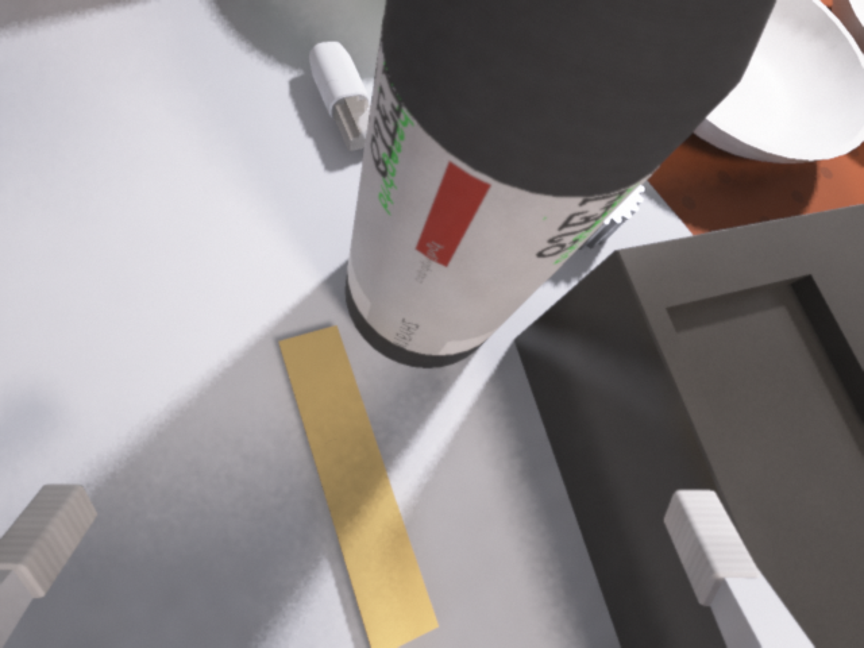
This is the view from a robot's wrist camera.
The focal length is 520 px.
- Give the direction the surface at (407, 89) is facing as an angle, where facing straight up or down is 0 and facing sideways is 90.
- 90 deg.
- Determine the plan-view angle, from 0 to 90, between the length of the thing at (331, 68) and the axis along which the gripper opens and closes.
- 66 deg.
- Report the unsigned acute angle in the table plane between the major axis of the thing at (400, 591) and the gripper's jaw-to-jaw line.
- 68 deg.
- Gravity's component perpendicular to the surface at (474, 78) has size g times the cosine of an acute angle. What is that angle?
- 90 deg.
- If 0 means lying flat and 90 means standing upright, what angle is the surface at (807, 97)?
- 37 deg.
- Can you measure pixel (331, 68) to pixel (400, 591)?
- 6.6 inches.
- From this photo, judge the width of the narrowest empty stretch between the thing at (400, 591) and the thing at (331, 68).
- 2.5 inches.
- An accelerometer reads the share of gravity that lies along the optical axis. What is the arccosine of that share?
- 24 deg.
